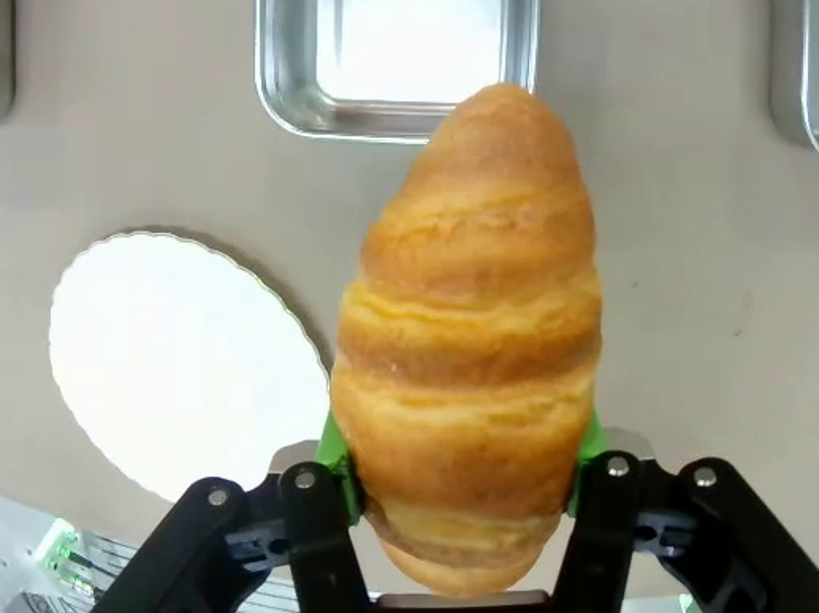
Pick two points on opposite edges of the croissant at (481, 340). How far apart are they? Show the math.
Physical size ≈ 5.5 cm
Edges: (339, 318), (598, 359)
Apparent size = sqrt((598 - 339)^2 + (359 - 318)^2) = 262 px
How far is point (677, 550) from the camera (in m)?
0.10
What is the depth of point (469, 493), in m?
0.11
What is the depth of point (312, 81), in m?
0.29
